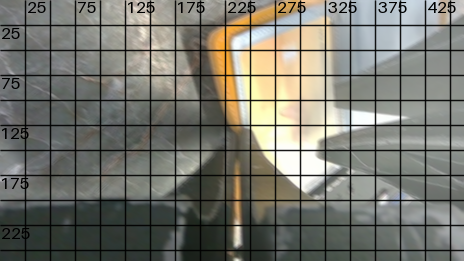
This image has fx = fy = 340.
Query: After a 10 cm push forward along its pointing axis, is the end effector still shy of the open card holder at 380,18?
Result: No
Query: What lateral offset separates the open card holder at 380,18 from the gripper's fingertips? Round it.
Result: Right 8 cm
